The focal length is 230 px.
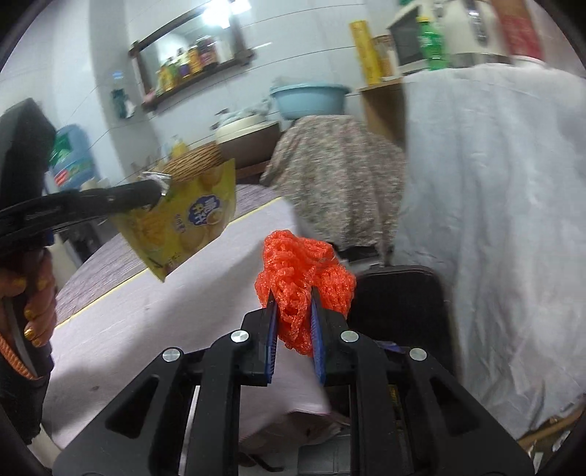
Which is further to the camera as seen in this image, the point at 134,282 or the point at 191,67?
the point at 191,67

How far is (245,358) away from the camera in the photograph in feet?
0.22

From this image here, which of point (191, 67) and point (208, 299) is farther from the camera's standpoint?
point (191, 67)

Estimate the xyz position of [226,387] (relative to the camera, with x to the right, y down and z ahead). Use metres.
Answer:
(-0.019, 0.042, 0.051)

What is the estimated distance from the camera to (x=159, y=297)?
276 millimetres

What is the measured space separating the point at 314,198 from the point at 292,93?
0.44 m

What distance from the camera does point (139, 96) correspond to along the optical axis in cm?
100.9

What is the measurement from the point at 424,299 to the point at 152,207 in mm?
483

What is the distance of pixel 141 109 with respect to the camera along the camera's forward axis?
1.04 metres

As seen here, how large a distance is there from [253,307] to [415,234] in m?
0.60

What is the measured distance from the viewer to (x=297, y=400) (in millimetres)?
202

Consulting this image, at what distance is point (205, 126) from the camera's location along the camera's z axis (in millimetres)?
1183

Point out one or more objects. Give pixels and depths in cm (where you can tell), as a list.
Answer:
- bin (399, 304): 44.5 cm
- pale table cloth (147, 322): 23.6 cm
- orange net ball (304, 271)

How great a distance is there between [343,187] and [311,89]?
1.347 feet

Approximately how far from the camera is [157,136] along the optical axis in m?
1.20

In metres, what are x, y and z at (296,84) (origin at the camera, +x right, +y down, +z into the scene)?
(0.011, -0.654, 0.804)

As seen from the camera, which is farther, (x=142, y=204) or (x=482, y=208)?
(x=482, y=208)

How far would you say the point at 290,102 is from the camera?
0.80 meters
